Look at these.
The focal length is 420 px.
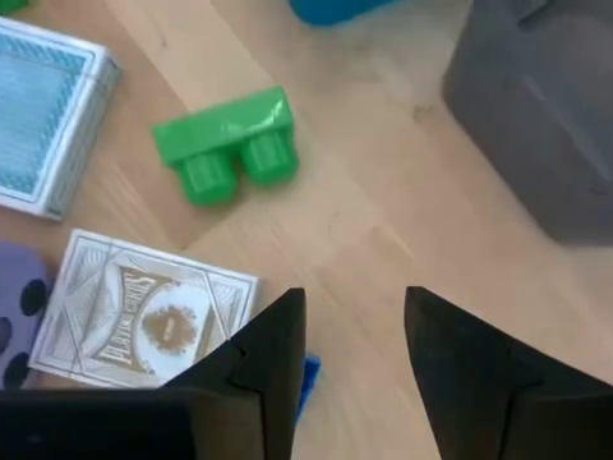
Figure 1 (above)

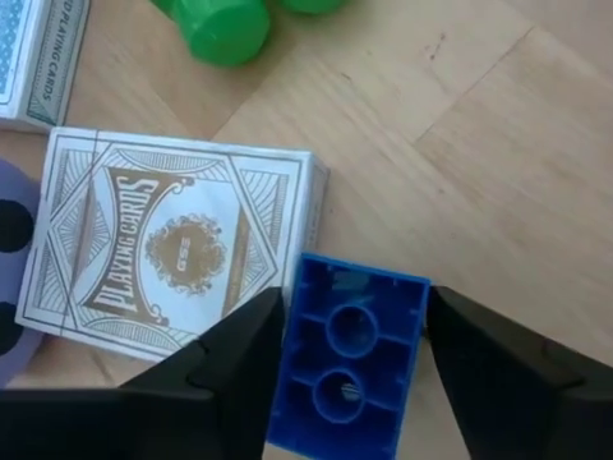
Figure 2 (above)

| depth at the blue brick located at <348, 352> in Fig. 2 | 3.9 inches |
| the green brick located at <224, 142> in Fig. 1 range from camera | 7.4 inches |
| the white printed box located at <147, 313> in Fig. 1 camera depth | 7.3 inches |
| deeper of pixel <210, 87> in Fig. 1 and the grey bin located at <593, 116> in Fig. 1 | pixel <210, 87> in Fig. 1 |
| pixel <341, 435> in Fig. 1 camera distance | 7.6 inches |
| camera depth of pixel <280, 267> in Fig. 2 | 4.3 inches |
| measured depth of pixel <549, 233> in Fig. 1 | 7.9 inches |
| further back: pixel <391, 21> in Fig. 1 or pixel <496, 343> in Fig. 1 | pixel <391, 21> in Fig. 1 |
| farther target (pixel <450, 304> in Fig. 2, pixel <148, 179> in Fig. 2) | pixel <148, 179> in Fig. 2 |
